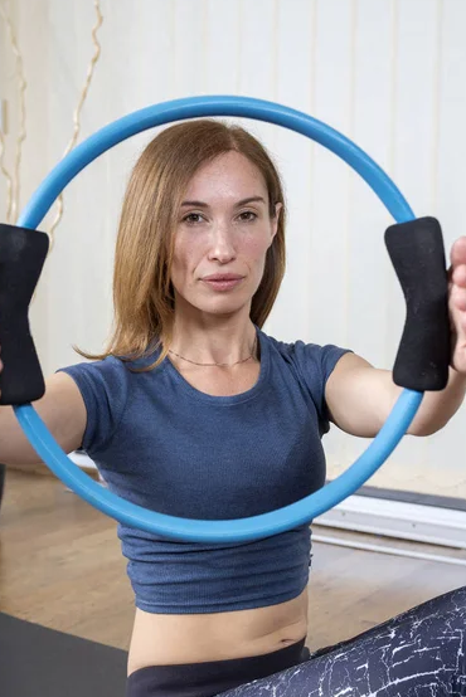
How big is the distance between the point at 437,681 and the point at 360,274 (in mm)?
2125

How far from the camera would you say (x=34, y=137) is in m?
3.98

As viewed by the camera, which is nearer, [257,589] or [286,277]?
[257,589]

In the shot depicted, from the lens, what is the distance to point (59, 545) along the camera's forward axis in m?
3.13

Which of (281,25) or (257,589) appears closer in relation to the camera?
(257,589)

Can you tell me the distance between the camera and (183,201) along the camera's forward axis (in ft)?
4.32

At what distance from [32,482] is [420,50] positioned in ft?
7.59

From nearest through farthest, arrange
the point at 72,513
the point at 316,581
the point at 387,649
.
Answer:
the point at 387,649, the point at 316,581, the point at 72,513

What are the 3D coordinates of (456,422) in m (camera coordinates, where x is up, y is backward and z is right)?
(-0.24, -3.00, 0.72)

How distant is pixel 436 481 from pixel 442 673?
6.66ft

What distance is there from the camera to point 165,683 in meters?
1.29

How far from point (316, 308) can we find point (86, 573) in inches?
46.1

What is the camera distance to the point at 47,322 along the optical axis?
4.03 metres

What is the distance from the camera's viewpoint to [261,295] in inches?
61.2

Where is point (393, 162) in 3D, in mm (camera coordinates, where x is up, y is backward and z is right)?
(601, -3014, 520)

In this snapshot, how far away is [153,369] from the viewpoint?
1.36m

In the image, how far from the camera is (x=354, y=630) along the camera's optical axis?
96.0 inches

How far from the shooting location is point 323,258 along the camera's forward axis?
3189 mm

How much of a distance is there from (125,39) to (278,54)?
2.46ft

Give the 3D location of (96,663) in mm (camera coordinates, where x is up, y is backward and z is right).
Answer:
(-722, -2133, -313)

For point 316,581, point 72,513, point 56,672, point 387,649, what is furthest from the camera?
point 72,513

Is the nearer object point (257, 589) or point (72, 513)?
point (257, 589)

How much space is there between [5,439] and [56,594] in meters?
1.61
